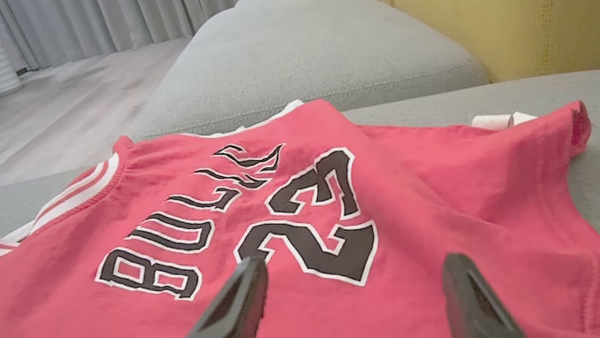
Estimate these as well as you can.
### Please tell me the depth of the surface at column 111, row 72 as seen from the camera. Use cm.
302.8 cm

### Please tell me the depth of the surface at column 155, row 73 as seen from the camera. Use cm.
271.3 cm

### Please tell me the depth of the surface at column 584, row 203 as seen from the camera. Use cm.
22.9 cm

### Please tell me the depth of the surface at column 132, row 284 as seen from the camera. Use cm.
23.6 cm

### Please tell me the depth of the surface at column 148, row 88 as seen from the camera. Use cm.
243.2 cm

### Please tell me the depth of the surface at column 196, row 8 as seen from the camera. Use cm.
362.0 cm

